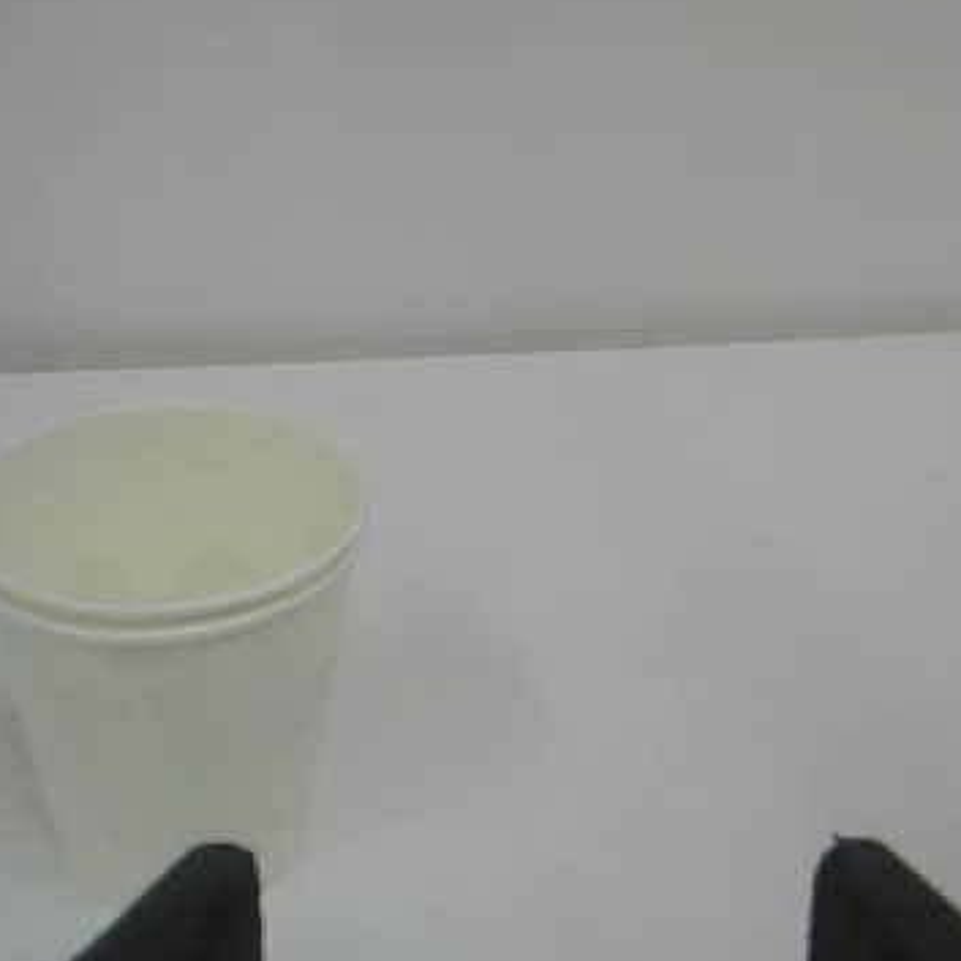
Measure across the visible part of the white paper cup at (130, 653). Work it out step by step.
True size ≈ 5.8 cm
Edge pixels: (10, 669), (339, 626)
Size in pixels = √((339 − 10)² + (669 − 626)²) = 332 px
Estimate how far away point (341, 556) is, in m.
0.24
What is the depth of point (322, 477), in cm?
26.6
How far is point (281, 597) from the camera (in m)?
0.23
